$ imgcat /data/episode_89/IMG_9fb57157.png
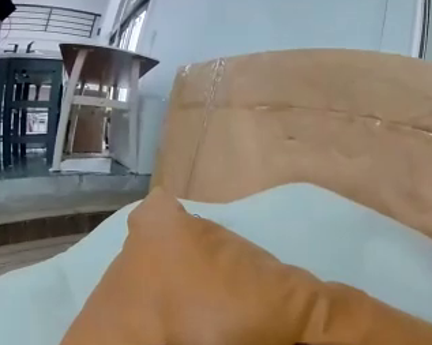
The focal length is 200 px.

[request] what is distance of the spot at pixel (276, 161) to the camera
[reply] 76.9 cm
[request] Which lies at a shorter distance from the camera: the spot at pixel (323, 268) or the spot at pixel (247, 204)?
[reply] the spot at pixel (323, 268)
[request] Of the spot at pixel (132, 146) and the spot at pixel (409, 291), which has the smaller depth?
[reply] the spot at pixel (409, 291)
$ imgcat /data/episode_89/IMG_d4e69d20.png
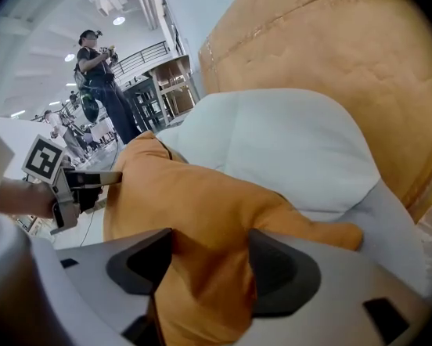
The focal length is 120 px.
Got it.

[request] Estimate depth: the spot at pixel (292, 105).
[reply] 14.8 cm
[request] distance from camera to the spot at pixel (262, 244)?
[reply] 6.8 cm
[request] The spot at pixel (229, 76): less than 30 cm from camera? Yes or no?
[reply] no
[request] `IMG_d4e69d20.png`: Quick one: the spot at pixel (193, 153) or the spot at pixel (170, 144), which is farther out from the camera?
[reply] the spot at pixel (170, 144)
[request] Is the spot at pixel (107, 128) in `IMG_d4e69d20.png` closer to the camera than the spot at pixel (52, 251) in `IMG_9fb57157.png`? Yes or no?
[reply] no
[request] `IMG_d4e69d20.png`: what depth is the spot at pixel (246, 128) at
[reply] 21.3 cm
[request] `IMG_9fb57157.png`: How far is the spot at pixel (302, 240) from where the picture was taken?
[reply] 27.9 cm
